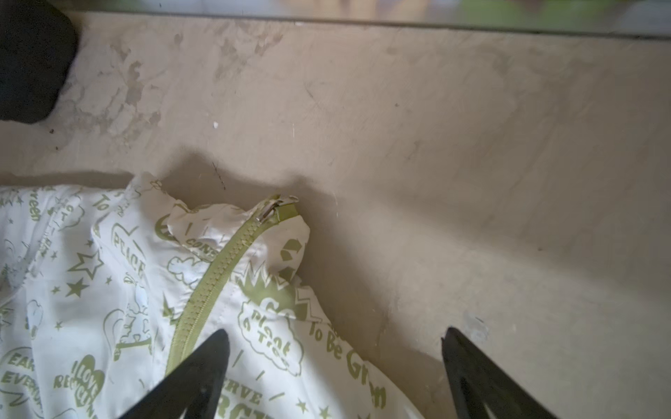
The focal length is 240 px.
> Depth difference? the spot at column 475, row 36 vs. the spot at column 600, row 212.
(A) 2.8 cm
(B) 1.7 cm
A
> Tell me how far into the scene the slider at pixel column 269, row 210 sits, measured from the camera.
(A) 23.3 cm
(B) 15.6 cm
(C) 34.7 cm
B
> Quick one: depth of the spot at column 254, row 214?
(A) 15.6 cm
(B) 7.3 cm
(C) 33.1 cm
A
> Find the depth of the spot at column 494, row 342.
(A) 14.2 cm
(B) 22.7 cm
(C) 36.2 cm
A
